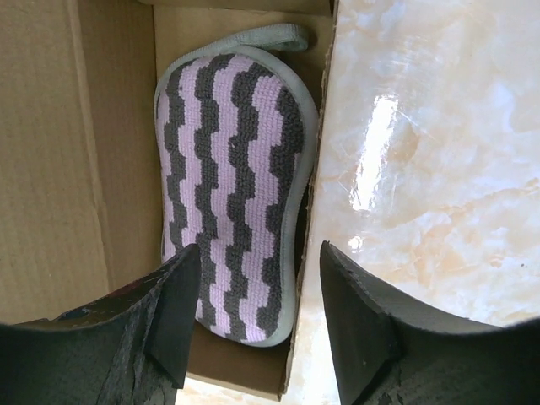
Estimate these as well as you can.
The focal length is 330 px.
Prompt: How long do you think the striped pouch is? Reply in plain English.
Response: Tip to tip, the striped pouch measures about 153 mm.

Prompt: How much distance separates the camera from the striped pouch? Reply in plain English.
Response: The distance between the lens and the striped pouch is 145 mm.

